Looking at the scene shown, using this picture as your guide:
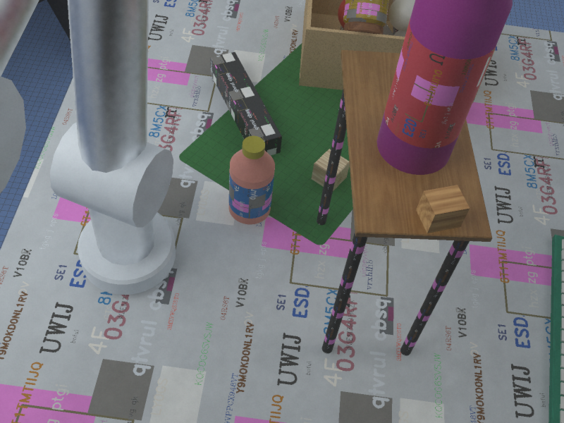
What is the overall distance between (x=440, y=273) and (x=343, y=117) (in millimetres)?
223

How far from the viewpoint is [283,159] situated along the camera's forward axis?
1.089 metres

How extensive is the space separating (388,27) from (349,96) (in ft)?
1.801

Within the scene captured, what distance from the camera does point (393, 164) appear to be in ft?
2.274

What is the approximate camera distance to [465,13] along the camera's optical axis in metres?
0.539

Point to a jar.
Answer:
[366,15]

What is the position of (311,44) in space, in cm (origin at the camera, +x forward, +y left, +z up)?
(111.7, -4.7, 26.7)

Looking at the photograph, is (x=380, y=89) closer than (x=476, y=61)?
No

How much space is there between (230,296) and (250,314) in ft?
0.122

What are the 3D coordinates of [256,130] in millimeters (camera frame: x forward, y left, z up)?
(1068, 39, 125)

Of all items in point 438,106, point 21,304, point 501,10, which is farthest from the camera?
point 21,304

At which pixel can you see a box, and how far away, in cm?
(244,101), 110.2 cm

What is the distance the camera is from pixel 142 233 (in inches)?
34.63

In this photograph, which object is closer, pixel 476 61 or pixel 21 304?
pixel 476 61

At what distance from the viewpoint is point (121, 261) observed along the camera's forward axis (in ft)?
2.976

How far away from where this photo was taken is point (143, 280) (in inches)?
35.77

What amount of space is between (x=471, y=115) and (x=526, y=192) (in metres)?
0.172

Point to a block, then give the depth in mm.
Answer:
[442, 209], 631 mm

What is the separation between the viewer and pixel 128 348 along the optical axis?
2.900 feet

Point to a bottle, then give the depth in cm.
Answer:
(251,182), 93.2 cm

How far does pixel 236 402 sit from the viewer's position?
0.854m
